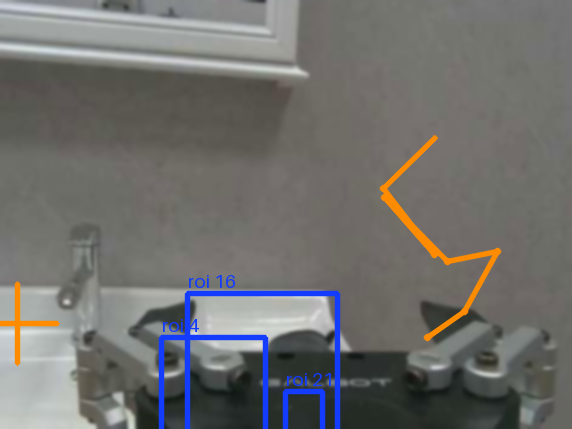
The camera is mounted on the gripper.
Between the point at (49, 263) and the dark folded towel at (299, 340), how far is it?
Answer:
Roughly 17.7 inches.
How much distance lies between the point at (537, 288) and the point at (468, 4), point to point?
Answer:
They're about 22.8 inches apart.
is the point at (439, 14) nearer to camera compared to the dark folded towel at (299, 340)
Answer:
No.
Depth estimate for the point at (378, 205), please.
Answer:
The camera is 35.2 inches from the point at (378, 205).
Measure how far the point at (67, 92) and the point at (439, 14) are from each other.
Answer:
I get 25.9 inches.
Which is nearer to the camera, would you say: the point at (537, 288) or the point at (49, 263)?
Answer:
Going with the point at (49, 263).
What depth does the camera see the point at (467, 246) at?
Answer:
The point at (467, 246) sits about 37.0 inches away.
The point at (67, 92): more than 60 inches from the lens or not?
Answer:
No.
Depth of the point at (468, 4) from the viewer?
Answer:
The camera is 33.6 inches from the point at (468, 4).
